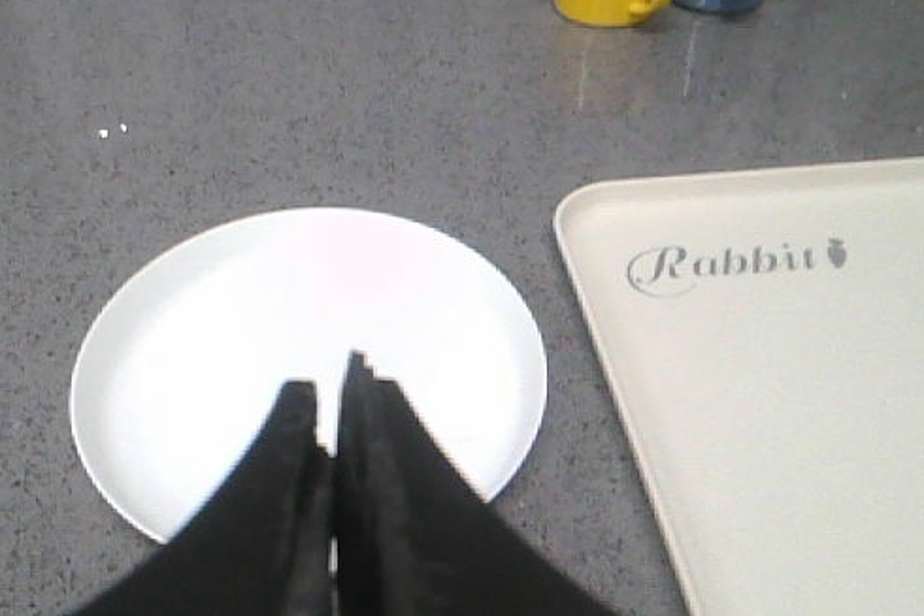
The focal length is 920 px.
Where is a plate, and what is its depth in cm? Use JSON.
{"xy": [261, 304], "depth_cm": 41.9}
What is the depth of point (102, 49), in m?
0.610
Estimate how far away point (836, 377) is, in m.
0.363
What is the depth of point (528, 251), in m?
0.438
